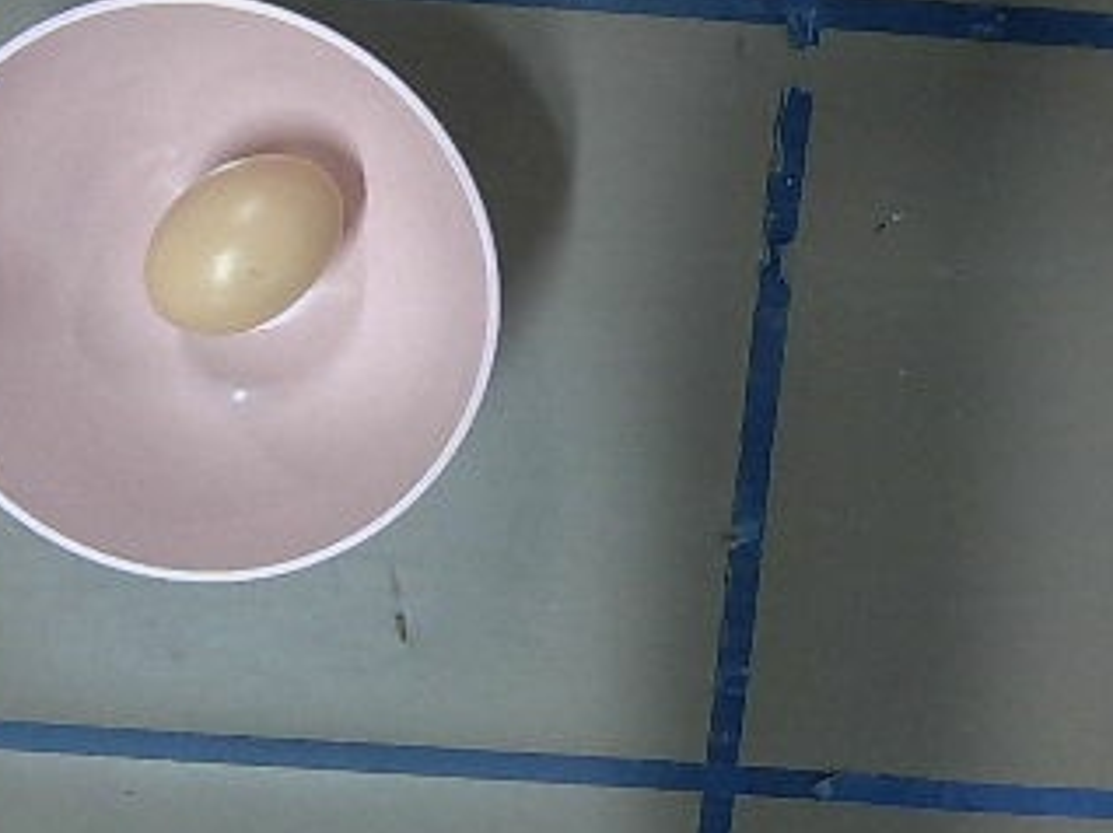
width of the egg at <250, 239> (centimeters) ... 5.5
